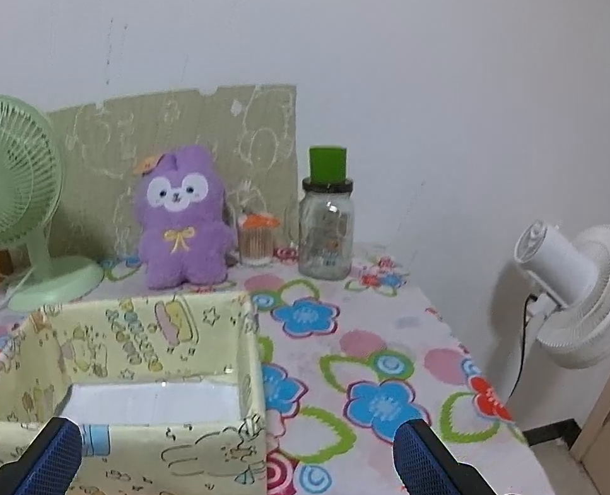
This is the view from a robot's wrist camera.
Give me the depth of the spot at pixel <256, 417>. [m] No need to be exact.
About 0.18 meters
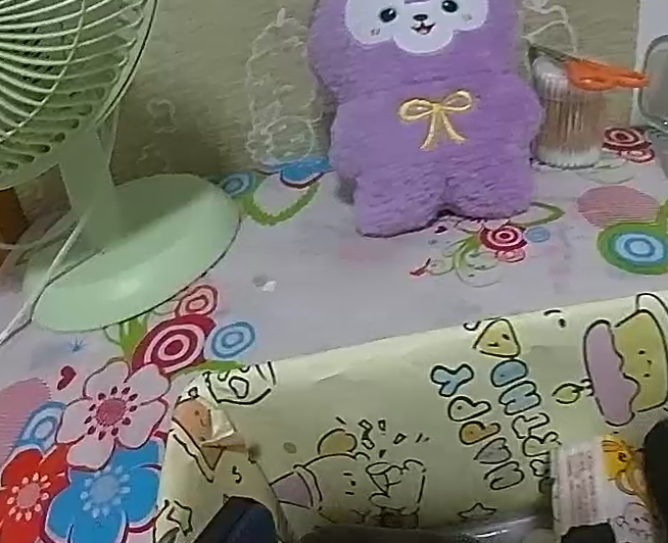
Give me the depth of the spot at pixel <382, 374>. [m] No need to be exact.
About 0.16 meters
